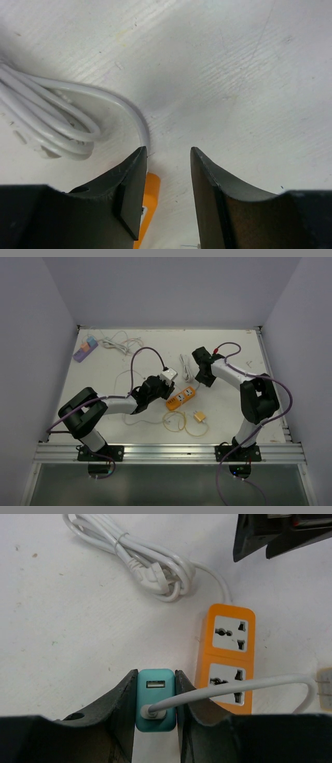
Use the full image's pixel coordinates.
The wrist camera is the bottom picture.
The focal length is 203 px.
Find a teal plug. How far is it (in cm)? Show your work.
Location: (156, 695)
Edge pixels: (155, 669), (155, 732)
Span in the image = 732 − 669 = 63 px
Physical span ≈ 3.7 cm
Depth = focal length × physical span / span in the image = 203 × 3.7 / 63 = 11.9 cm
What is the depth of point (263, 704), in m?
0.207
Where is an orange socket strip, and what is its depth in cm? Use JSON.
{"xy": [228, 654], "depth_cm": 19.1}
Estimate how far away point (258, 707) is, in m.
0.206
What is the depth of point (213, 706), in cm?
8.2
